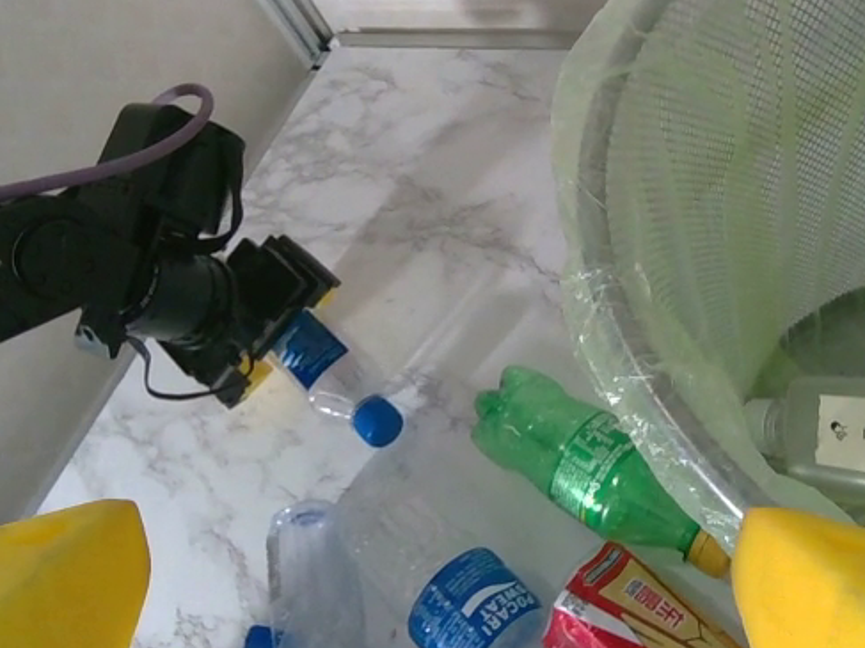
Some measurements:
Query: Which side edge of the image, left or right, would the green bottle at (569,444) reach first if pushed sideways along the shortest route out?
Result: right
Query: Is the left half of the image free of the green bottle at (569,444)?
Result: yes
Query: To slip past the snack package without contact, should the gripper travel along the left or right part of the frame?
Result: left
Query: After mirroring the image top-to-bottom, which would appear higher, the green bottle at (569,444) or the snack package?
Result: the snack package
